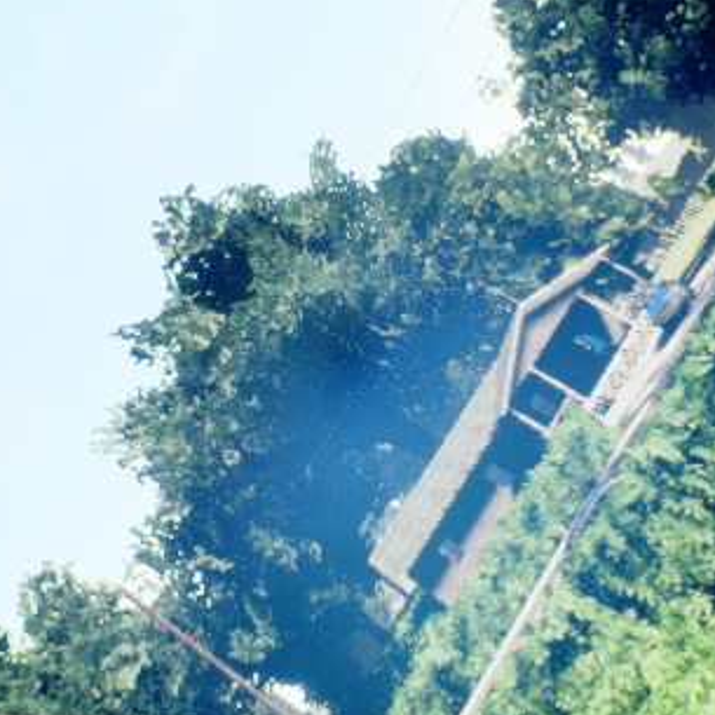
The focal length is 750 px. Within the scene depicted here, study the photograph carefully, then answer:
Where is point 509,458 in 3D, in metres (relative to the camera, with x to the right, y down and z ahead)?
(8.86, 5.86, 43.74)

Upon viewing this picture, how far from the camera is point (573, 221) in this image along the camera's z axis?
66.4 meters

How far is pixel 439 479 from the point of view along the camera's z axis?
45381 mm

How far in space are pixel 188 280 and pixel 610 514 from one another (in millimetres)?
61592

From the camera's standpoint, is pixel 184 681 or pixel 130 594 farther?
pixel 184 681

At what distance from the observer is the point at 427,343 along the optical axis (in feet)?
219

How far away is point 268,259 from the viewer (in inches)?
2494

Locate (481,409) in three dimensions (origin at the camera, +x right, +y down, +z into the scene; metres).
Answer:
(7.74, 3.21, 46.79)

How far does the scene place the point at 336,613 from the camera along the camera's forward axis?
57386mm

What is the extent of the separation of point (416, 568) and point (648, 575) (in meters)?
32.5

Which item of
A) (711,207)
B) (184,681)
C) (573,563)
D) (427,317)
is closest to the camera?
(573,563)

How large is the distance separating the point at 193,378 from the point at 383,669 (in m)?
29.7

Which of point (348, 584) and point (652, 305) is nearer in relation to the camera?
point (652, 305)

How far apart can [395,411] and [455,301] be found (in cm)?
1217

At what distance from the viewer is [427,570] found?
42.3 meters

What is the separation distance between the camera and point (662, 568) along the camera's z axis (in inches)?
440

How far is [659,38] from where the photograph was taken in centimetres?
4216

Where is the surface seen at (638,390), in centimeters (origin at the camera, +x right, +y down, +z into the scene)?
(1209, 141, 3240)

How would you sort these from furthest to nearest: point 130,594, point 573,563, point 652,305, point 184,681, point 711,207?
point 184,681, point 711,207, point 652,305, point 130,594, point 573,563

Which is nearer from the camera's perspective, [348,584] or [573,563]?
[573,563]

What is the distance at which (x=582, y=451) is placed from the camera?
93.3 ft

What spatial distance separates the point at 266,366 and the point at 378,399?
958 centimetres

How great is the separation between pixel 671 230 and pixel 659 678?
63421 millimetres
